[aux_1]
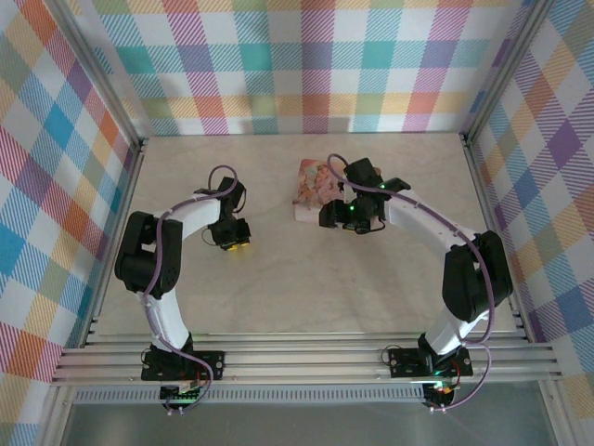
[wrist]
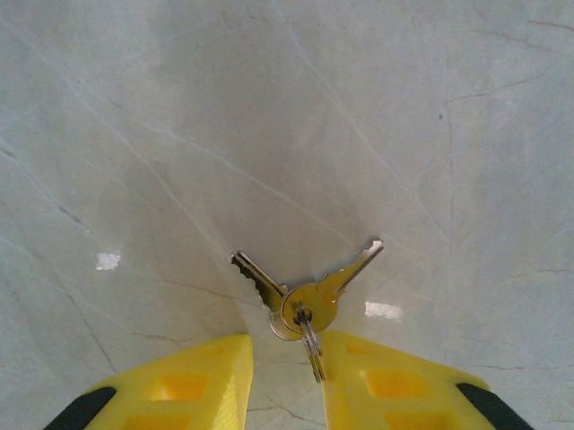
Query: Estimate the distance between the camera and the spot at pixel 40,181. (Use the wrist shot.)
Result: roughly 7.0 cm
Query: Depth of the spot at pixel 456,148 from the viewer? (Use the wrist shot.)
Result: roughly 7.7 cm
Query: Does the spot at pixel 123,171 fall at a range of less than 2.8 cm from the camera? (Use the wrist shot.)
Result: nope
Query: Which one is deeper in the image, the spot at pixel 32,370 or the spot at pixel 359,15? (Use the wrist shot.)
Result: the spot at pixel 32,370
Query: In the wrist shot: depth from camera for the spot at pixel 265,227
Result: roughly 7.9 cm
